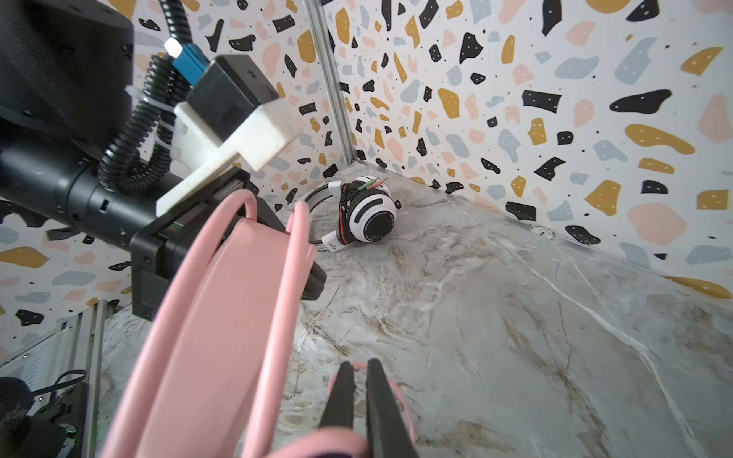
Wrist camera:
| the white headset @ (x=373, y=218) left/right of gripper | right |
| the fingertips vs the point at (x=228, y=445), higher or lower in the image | higher |
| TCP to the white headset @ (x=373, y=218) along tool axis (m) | 0.362 |
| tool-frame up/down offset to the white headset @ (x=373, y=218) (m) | down by 0.110 |
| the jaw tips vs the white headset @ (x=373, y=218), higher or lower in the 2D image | lower |
